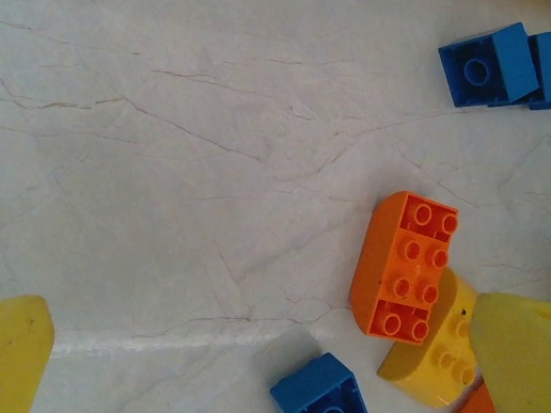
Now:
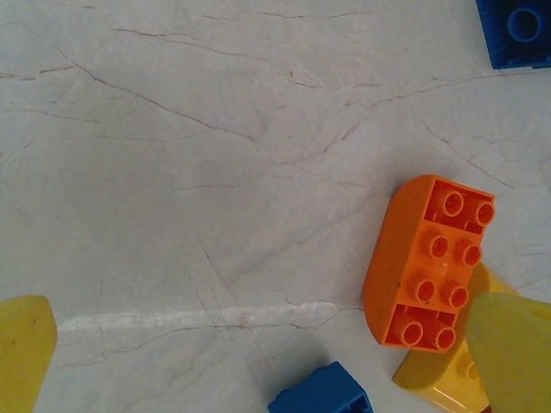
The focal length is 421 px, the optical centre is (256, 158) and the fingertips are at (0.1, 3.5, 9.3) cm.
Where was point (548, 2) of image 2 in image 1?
[492, 55]
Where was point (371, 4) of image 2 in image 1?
[354, 54]
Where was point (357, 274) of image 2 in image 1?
[345, 277]
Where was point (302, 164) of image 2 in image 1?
[299, 182]
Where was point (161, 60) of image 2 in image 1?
[189, 95]
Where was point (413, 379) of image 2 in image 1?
[394, 370]
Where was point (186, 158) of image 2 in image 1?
[206, 174]
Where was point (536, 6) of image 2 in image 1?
[484, 58]
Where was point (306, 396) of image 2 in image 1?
[303, 380]
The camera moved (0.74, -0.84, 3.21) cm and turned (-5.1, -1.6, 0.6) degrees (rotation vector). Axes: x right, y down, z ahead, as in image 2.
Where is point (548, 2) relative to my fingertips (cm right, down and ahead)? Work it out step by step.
In image 1: (492, 55)
Lens distortion: small
Corrected for the turn = (492, 55) rotated by (5.1, 1.6, -0.6) degrees = (513, 10)
Parallax in x = 513 - 548 = -35 px
Pixels from centre = 513 - 256 = 257 px
Depth = (focal length × move right - pixels from centre × move ahead) / parallax = (421 × 0.74 - 257 × 3.21) / (-35) = (311.54 - 824.97) / (-35) = -513.43 / (-35) = 14.7 cm
Right of the camera = (x - centre x) × depth / focal length = (548 - 256) × 14.7 / 421 = 10.2 cm
Down from the camera = (y - centre y) × depth / focal length = (2 - 158) × 14.7 / 421 = -5.4 cm
Offset = (right, down, depth) - fingertips = (10.2, -5.4, 14.7) - (0.1, 3.5, 9.3) = (10.1, -8.9, 5.4) cm
Between the fingers? no
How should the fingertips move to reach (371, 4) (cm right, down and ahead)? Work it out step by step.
In image 1: (354, 54)
Lens distortion: small
Corrected for the turn = (354, 54) rotated by (5.1, 1.6, -0.6) degrees = (368, 11)
Parallax in y = 11 - 4 = 7 px, too small to triangulate
Depth ≈ 15.1 cm
Right of the camera = (x - centre x) × depth / focal length = (371 - 256) × 15.1 / 421 = 4.1 cm
Down from the camera = (y - centre y) × depth / focal length = (4 - 158) × 15.1 / 421 = -5.5 cm
Offset = (right, down, depth) - fingertips = (4.1, -5.5, 15.1) - (0.1, 3.5, 9.3) = (4.0, -9.0, 5.8) cm
Between the fingers? no
